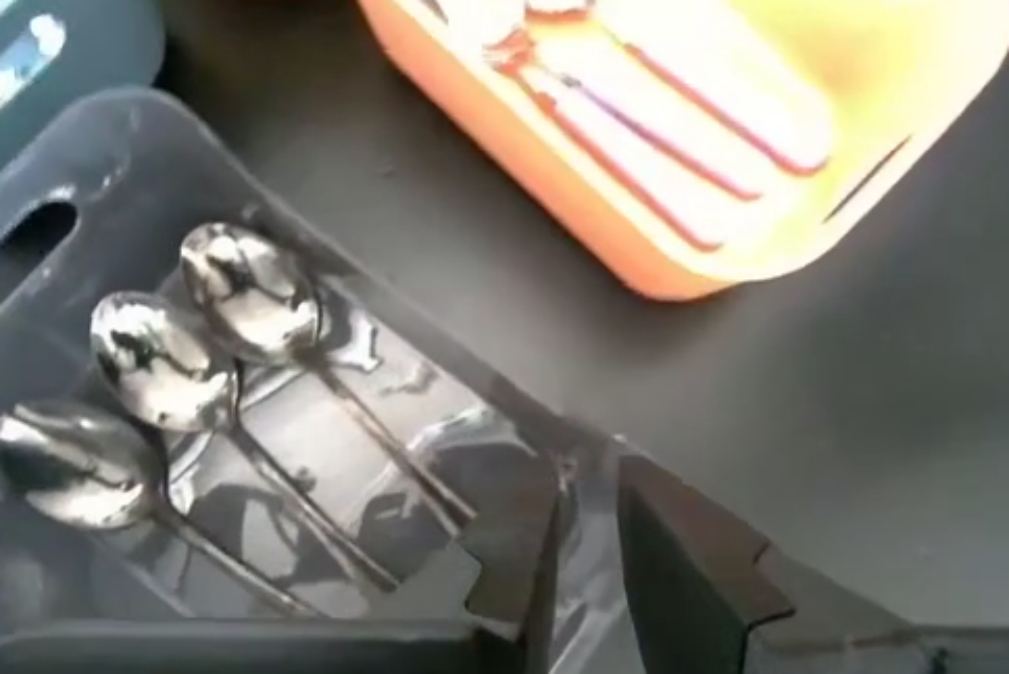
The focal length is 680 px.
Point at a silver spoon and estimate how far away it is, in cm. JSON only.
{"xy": [169, 372], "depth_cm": 22.5}
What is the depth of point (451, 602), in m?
0.061
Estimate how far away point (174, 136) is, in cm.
19.7
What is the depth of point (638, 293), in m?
0.266
